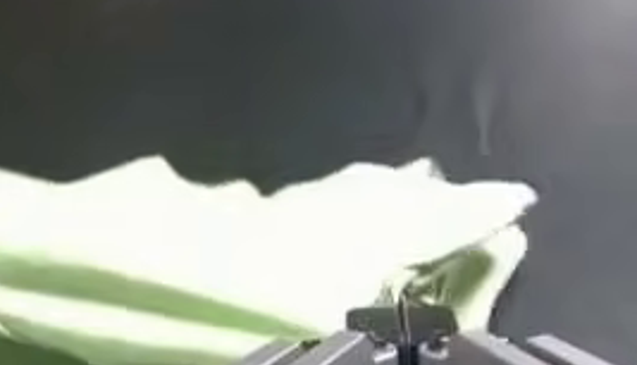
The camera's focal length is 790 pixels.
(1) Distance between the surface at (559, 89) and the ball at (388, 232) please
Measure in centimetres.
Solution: Not in the image.
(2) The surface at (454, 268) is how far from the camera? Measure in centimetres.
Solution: 27.0
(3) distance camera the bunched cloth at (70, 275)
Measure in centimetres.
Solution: 24.7
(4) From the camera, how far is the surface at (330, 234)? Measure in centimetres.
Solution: 27.7
